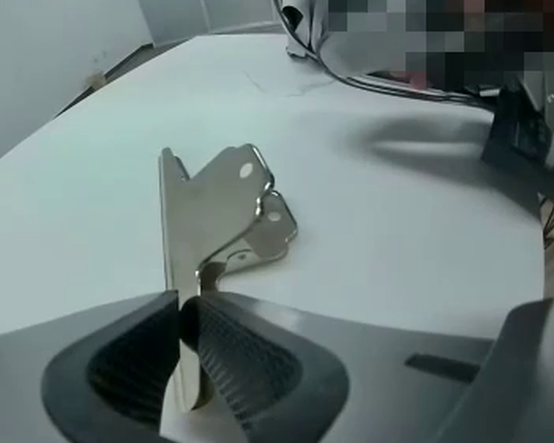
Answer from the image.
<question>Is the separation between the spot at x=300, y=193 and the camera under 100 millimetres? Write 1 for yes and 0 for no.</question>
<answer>0</answer>
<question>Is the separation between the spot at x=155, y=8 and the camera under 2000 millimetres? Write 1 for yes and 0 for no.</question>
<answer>0</answer>
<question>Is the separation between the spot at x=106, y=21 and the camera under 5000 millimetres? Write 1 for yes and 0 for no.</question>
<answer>1</answer>
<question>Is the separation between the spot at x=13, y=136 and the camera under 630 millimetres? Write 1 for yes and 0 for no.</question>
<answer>0</answer>
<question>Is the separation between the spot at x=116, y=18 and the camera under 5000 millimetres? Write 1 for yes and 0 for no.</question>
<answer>1</answer>
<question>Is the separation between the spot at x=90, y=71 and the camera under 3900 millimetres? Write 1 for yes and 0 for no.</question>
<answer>1</answer>
